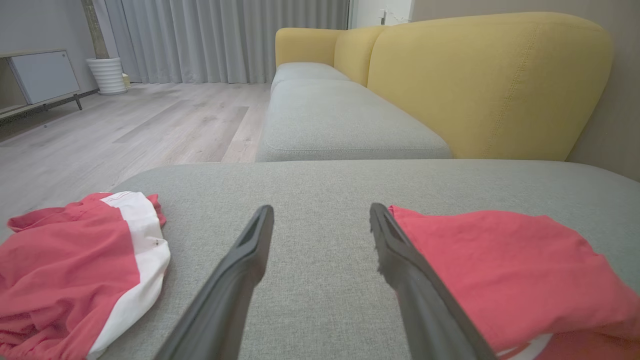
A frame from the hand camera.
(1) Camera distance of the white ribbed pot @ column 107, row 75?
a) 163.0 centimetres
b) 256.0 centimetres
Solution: b)
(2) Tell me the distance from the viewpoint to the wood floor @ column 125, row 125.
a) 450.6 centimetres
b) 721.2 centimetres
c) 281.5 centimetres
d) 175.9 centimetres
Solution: d)
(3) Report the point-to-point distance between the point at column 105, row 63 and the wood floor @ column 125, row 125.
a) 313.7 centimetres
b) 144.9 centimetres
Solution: b)
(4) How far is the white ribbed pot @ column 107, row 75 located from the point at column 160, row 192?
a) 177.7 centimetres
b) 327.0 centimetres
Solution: b)
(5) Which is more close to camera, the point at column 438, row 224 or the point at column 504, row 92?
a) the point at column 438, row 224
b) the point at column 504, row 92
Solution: a)
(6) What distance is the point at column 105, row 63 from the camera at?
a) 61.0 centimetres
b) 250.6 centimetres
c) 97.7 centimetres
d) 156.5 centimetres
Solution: b)
